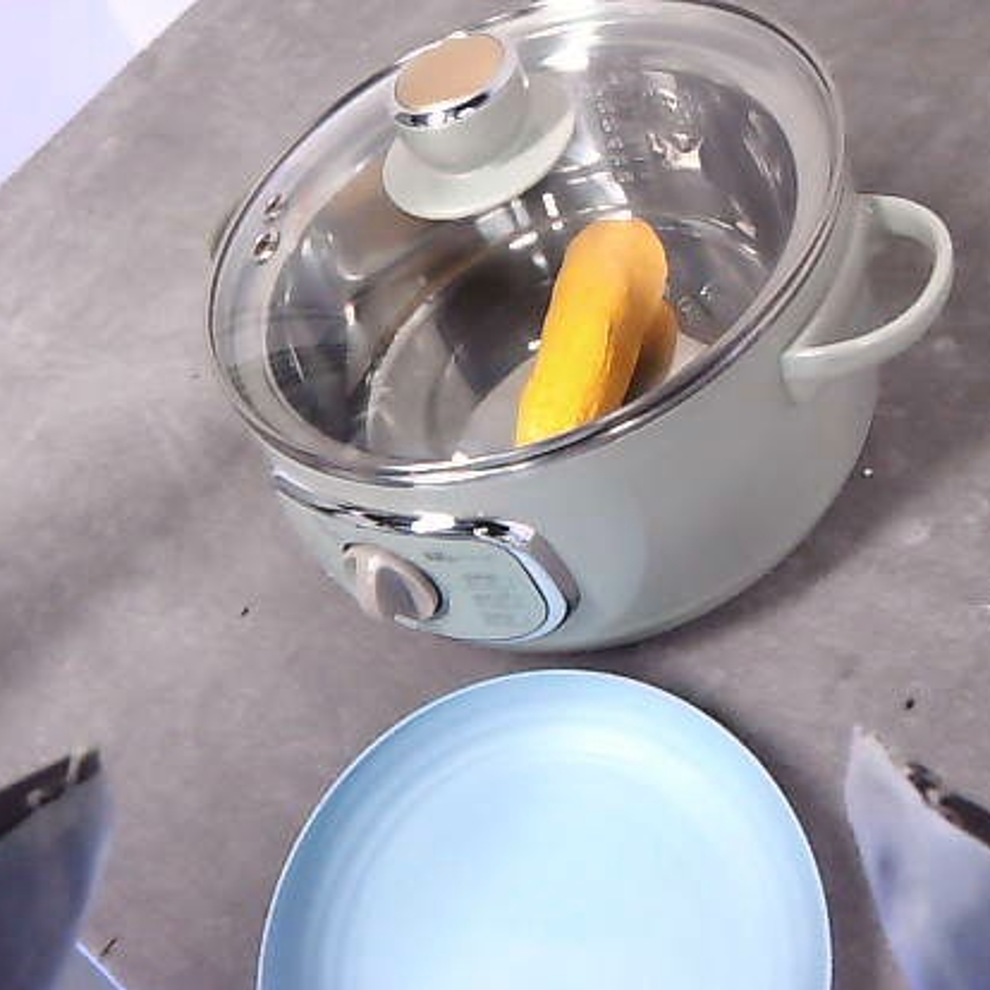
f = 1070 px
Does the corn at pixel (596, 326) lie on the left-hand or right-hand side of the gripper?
right
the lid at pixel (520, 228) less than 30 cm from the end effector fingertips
no
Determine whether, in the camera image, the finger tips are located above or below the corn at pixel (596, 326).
below
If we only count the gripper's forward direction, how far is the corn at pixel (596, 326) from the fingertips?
30.8 cm
